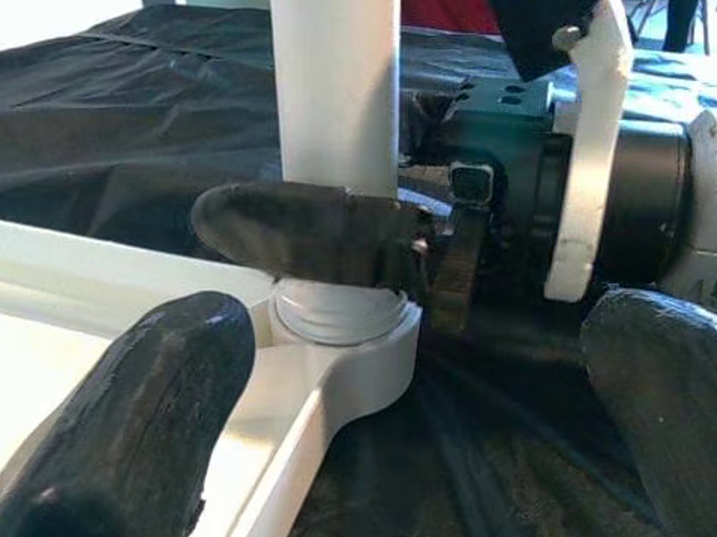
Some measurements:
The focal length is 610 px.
Q: Does the point at (141, 71) lie beyond 300 mm of the camera?
A: Yes.
Q: Camera-to-point at (12, 233) range, in millimeters?
A: 243
Q: Is it the leg socket located at (341, 327) or the point at (39, 176) that's farther from the camera?
A: point at (39, 176)
Q: Depth estimate for the point at (239, 324), please. Measure in millimeters.
A: 92
Q: I want to know how far the point at (101, 152) is from the camera. Measure in millimeters.
A: 394
Q: The point at (507, 96) — depth, in millimeters?
A: 172
Q: Length of the straight line joining the point at (239, 324) and the leg socket located at (341, 327), in millimeters?
A: 95
Q: I'm checking: the point at (680, 336) further than 150 mm from the camera?
A: No.
